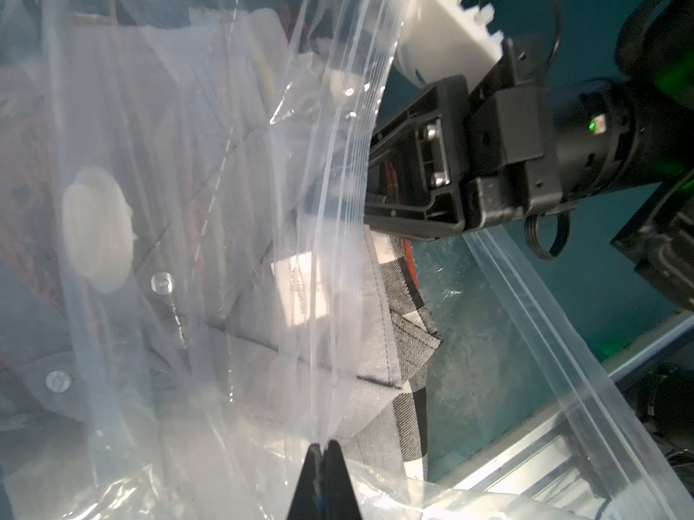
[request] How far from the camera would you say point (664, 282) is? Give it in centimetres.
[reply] Around 16.0 centimetres.
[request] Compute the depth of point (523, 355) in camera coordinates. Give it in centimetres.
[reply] 26.9 centimetres or so.
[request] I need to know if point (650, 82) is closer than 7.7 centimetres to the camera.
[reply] no
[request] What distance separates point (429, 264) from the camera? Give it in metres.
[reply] The camera is 0.253 metres from point (429, 264).
